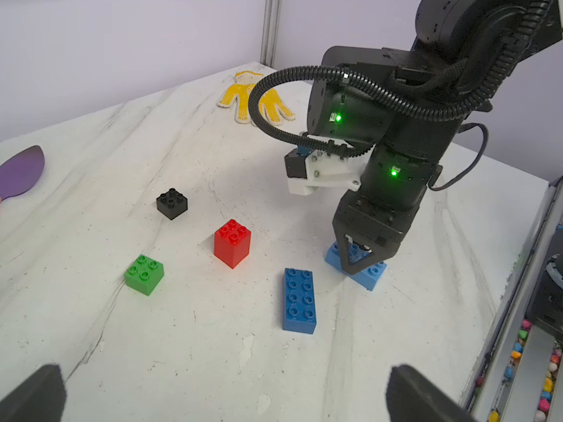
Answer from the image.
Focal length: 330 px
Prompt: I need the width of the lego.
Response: 5.3 cm

